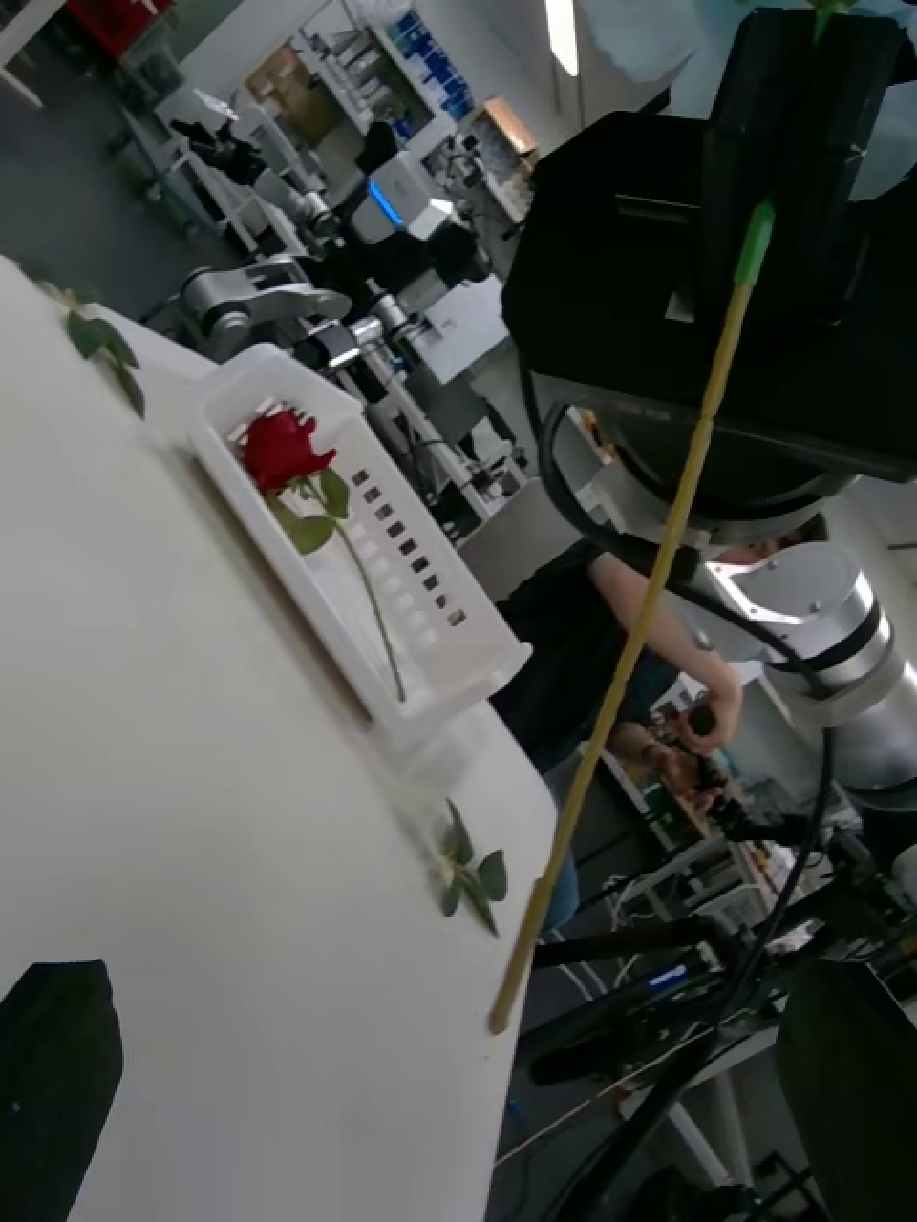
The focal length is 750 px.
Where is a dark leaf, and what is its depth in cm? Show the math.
Position in the image: (491, 871)
Endpoints: (488, 856), (496, 901)
Span in the image = √((496 - 488)² + (901 - 856)²) = 46 px
Actual span ≈ 3.8 cm
Depth = focal length × actual span / span in the image = 750 × 3.8 / 46 = 62.0 cm
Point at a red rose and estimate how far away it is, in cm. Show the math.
Position in the image: (272, 451)
Endpoints: (271, 414), (297, 476)
Span in the image = √((297 - 271)² + (476 - 414)²) = 67 px
Actual span ≈ 6.5 cm
Depth = focal length × actual span / span in the image = 750 × 6.5 / 67 = 72.8 cm
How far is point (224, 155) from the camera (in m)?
1.875
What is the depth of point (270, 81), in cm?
564.3
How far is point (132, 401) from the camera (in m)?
0.639
